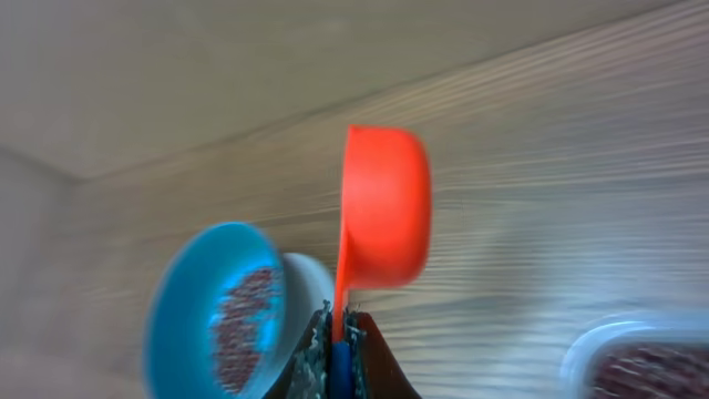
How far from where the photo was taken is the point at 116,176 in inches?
31.14

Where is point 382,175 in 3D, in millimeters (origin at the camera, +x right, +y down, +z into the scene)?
(8, -6, 96)

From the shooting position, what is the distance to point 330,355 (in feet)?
0.23

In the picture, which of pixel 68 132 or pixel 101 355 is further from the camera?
pixel 68 132

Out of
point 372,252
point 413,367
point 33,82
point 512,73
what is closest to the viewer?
point 372,252

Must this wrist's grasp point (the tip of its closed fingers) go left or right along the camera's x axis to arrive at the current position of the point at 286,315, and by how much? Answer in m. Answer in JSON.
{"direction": "left", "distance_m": 0.050}

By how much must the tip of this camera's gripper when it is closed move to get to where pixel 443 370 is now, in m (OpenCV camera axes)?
(0.074, 0.103, 0.191)

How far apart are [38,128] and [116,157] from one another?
0.13 m

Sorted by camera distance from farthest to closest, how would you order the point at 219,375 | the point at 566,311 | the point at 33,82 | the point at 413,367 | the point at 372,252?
the point at 33,82 → the point at 219,375 → the point at 413,367 → the point at 566,311 → the point at 372,252

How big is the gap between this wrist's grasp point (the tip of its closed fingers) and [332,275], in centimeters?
29.1

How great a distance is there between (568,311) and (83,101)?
0.69 m

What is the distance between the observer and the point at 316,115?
1.655ft

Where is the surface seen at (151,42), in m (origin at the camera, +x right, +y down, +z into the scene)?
(-0.237, -0.184, 0.423)

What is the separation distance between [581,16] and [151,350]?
0.51 meters

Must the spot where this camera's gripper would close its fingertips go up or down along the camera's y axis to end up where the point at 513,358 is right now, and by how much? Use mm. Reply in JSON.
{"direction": "down", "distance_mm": 84}

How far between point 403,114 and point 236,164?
282 mm

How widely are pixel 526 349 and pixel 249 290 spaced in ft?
0.85

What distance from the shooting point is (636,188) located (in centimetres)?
26.6

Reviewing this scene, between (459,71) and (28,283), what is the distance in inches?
39.82

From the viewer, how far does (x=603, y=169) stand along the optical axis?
0.28 m

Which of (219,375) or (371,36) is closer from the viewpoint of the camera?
(219,375)

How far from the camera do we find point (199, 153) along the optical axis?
637 mm

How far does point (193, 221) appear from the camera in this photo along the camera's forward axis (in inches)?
22.07

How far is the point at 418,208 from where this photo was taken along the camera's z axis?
9.5 cm

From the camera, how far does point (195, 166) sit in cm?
62.6

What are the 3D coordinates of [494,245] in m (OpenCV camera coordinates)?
(0.121, 0.040, 0.304)

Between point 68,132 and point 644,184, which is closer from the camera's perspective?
point 644,184
